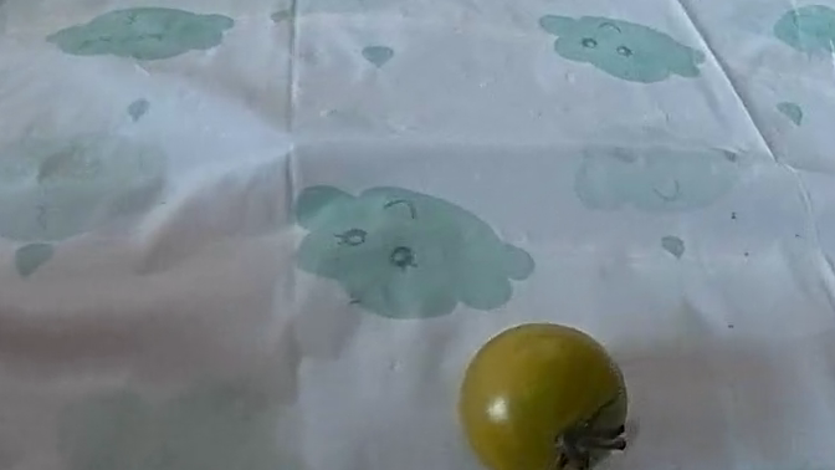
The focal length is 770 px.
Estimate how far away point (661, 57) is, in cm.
28.5
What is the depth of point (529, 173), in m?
0.23
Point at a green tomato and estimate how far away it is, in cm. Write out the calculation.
Position in the image: (539, 391)
Edge pixels: (459, 404), (626, 404)
Size in the image = 626 − 459 = 167 px
True size ≈ 3.6 cm
Depth = focal length × true size / size in the image = 770 × 3.6 / 167 = 16.6 cm
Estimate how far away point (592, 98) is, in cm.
26.1
